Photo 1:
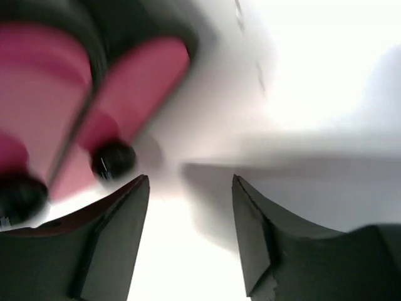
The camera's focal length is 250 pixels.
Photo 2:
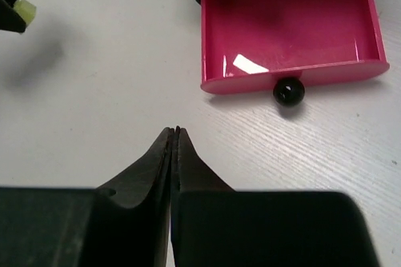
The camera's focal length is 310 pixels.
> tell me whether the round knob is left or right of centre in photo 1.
Left
